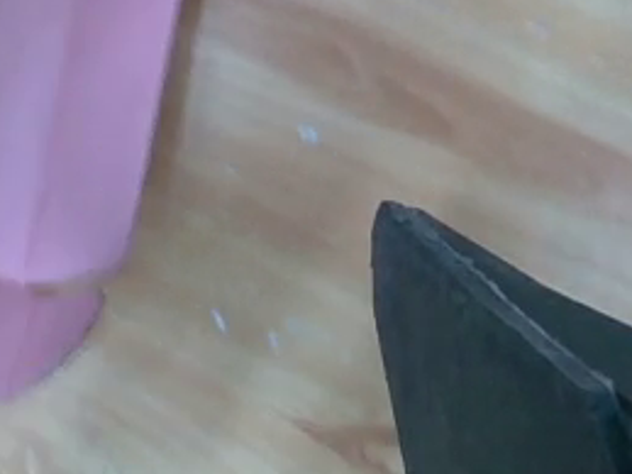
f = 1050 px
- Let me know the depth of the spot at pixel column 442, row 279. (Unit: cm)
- 12.1 cm or so.
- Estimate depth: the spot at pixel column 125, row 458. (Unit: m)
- 0.213 m from the camera.
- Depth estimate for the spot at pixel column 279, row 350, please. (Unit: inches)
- I'd estimate 8.2 in.
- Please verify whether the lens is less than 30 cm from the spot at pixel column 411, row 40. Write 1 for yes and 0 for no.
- 1
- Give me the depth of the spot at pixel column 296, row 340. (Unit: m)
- About 0.208 m.
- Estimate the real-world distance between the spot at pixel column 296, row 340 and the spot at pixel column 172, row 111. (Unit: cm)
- It comes to 5.0 cm.
